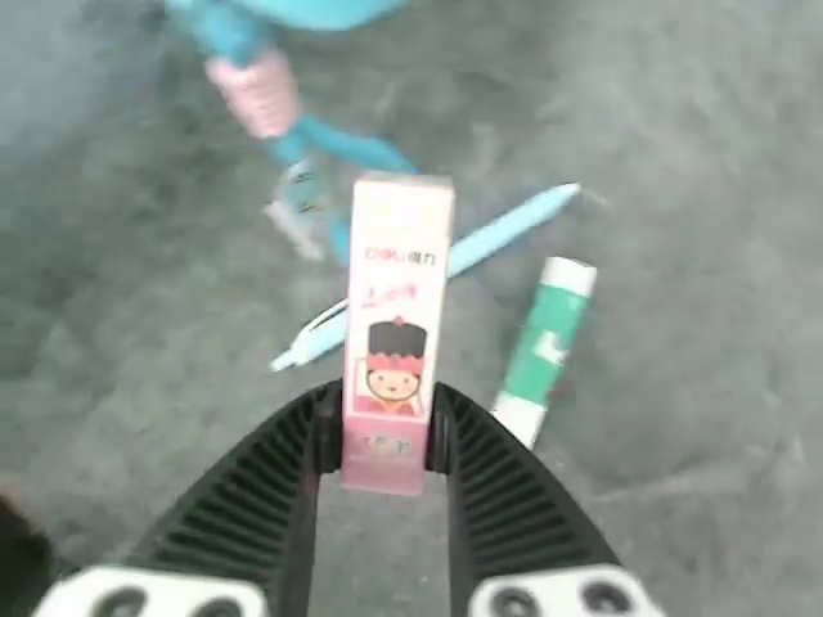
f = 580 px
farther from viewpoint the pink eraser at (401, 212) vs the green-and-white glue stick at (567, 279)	The green-and-white glue stick
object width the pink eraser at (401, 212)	0.02 metres
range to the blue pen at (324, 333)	0.24 metres
